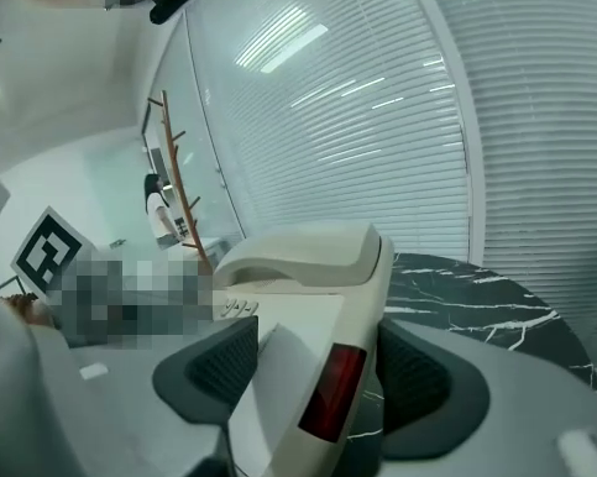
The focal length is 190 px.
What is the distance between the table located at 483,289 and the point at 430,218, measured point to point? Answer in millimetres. About 229 mm.
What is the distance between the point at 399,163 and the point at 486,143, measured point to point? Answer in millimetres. About 219 mm.
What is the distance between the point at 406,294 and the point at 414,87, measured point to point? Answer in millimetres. About 506 mm.
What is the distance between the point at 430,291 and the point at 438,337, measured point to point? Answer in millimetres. About 392 mm.
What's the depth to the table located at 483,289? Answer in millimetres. About 278 mm.
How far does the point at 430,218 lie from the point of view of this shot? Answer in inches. About 16.9 in.
